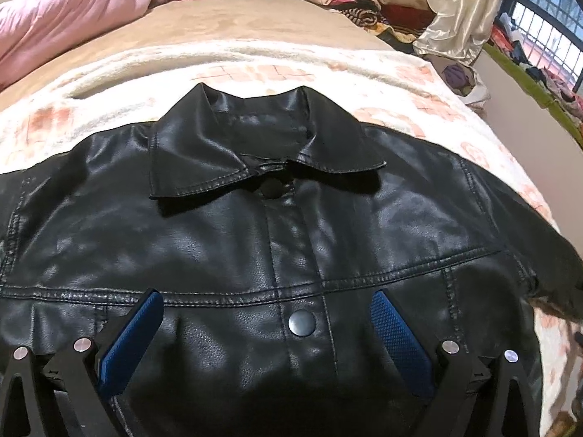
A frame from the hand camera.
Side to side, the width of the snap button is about 0.016 m.
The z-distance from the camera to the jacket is 0.165 m.
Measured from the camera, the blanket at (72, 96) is 0.250 m away.
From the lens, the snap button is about 0.136 m away.
